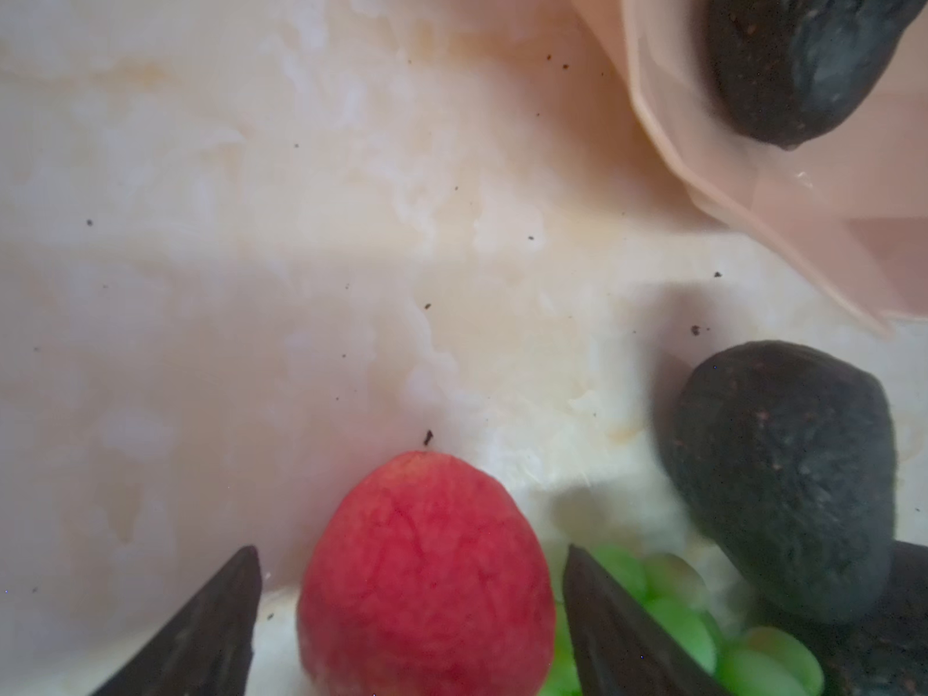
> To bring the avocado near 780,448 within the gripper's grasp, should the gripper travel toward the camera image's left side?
No
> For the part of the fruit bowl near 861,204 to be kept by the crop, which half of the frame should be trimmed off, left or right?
Left
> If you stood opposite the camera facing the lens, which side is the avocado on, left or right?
Left
